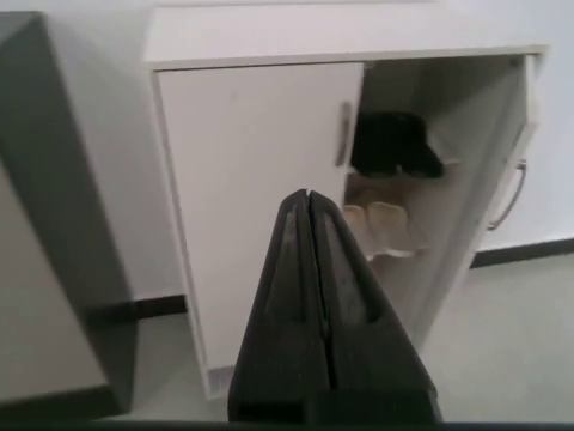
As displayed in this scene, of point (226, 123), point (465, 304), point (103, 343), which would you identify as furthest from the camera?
point (465, 304)

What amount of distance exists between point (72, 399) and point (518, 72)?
2.752 ft

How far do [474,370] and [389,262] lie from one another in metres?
0.29

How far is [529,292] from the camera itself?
3.212 ft

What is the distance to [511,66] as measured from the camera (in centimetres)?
47.8

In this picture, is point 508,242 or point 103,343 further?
point 508,242

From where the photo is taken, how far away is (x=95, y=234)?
0.65 m

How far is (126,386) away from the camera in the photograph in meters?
0.73

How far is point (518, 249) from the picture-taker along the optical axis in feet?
3.38

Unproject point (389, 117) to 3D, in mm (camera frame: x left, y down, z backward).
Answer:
(-158, -151, -613)

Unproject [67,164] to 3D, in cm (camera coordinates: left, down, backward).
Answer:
(32.1, -7.4, -55.9)

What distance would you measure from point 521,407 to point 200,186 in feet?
2.60

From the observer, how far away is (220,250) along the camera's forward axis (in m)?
0.53

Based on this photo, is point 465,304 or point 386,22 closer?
point 386,22

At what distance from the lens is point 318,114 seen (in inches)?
17.26

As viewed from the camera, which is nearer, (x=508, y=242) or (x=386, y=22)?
(x=386, y=22)

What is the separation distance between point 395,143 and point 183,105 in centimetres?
32.8

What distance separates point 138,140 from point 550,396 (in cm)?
95.5

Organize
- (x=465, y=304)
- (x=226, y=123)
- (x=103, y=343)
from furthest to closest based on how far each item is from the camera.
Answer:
1. (x=465, y=304)
2. (x=103, y=343)
3. (x=226, y=123)

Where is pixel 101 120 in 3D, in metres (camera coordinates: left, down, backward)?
(0.298, -0.152, -0.616)

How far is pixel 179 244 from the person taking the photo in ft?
1.71

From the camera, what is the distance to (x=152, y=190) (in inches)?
27.88

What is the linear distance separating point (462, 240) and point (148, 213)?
0.55m
